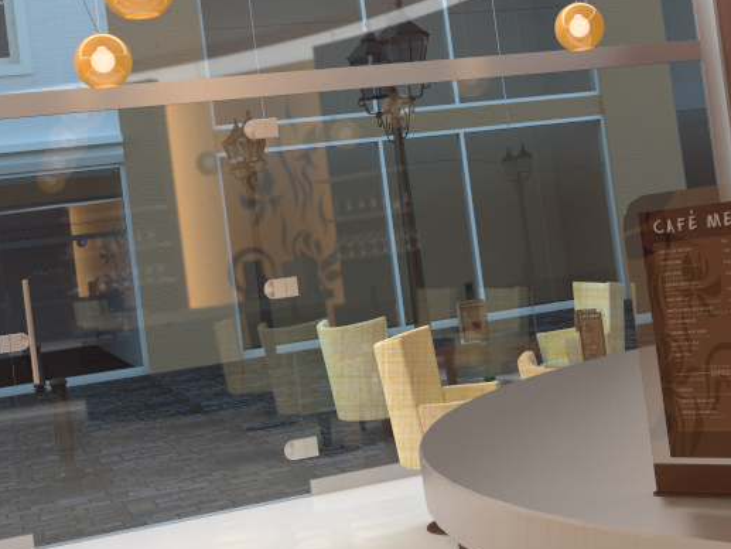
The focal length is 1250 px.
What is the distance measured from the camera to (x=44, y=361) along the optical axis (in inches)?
295

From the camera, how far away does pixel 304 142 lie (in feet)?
26.0

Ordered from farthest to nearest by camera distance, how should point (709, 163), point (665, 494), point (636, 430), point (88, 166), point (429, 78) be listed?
1. point (709, 163)
2. point (429, 78)
3. point (88, 166)
4. point (636, 430)
5. point (665, 494)

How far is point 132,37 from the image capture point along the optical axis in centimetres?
764

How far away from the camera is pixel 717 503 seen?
5.38 feet

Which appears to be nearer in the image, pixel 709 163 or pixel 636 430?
pixel 636 430

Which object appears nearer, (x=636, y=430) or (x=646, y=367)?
(x=646, y=367)

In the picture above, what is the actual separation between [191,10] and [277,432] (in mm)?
2651

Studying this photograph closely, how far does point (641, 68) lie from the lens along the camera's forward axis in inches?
338

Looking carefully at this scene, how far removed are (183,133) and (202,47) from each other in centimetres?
55

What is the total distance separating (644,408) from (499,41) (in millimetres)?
6081

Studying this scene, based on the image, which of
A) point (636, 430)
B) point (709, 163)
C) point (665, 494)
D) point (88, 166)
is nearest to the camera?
point (665, 494)

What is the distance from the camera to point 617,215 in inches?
335

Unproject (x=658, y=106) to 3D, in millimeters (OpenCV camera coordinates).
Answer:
(2047, -1170, 8613)

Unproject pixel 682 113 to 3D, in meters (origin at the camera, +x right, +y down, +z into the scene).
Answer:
(2.23, -1.13, 8.66)

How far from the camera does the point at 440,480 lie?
2.10m

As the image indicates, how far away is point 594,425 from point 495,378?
5893 mm

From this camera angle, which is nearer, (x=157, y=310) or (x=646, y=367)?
(x=646, y=367)

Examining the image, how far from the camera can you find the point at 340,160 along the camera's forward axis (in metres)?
7.98

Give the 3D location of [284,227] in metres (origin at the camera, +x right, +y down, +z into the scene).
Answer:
(-0.50, -0.30, 7.88)

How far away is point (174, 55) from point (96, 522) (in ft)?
9.23

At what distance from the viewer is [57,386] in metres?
7.50

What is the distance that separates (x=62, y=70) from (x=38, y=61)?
0.14 meters
